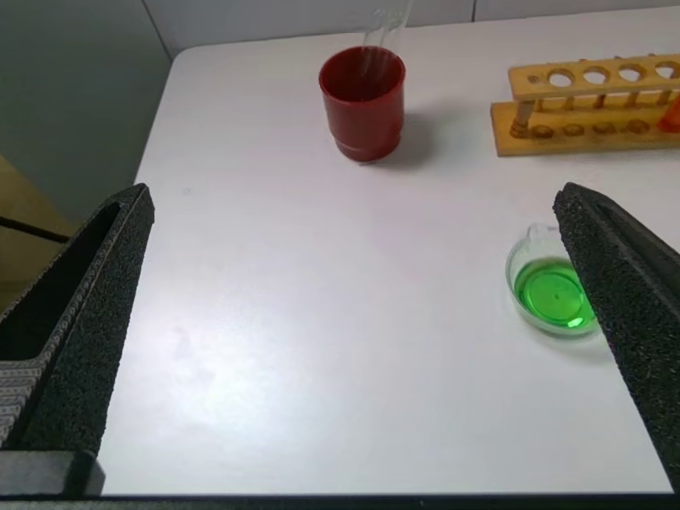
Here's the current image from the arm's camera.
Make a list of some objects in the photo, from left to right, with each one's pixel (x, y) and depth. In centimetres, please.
- dark red cup: [362, 88], 54.0 cm
- glass beaker: [545, 288], 43.7 cm
- green liquid: [550, 289], 43.5 cm

